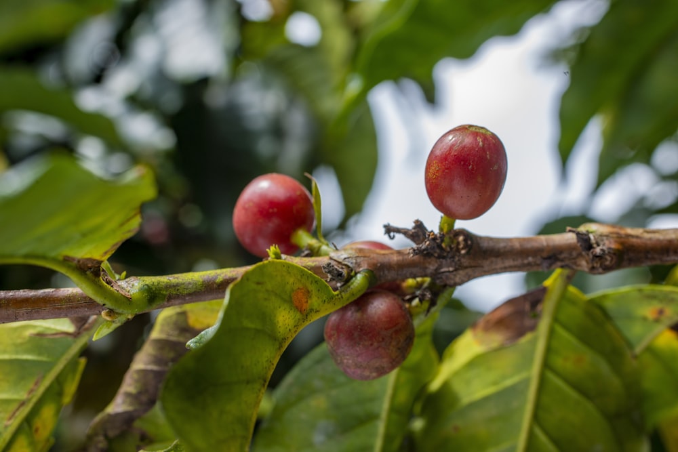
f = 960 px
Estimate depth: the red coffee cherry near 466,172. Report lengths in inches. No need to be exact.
Around 6 inches.
